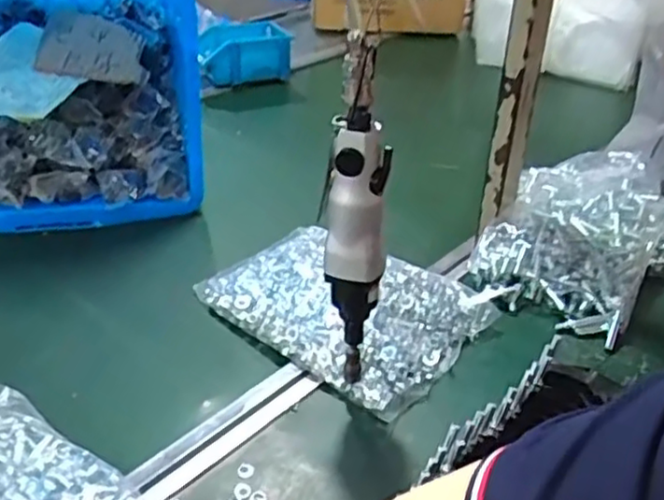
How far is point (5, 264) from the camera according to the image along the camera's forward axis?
0.843 metres

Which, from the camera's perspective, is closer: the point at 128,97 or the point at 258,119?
the point at 128,97

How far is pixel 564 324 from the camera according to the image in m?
0.770

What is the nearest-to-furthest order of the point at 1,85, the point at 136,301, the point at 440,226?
the point at 136,301 → the point at 1,85 → the point at 440,226

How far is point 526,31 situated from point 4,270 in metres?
0.647

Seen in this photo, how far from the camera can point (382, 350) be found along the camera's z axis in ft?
2.246

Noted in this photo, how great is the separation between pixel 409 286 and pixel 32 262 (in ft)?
1.497

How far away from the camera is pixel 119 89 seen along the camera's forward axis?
37.26 inches

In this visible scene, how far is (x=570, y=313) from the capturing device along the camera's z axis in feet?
2.557

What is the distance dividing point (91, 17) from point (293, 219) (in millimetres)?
554

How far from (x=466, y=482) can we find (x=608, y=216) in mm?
587

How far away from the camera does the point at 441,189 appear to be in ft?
3.395

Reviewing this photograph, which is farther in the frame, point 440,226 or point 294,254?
point 440,226

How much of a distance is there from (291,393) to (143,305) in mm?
201

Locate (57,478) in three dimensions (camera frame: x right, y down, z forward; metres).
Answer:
(-0.219, 0.182, 0.563)

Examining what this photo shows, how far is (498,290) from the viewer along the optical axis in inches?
31.09

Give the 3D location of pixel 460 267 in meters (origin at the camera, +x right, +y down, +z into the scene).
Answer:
(0.152, 0.021, 0.830)

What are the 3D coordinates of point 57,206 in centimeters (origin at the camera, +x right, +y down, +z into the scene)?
(-34.7, -5.6, 89.4)

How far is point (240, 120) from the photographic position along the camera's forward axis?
126.7cm

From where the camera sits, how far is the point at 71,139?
3.019ft

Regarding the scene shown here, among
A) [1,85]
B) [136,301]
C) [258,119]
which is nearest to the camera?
[136,301]

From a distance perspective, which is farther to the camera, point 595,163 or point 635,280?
point 595,163

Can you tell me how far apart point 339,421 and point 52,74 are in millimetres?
607
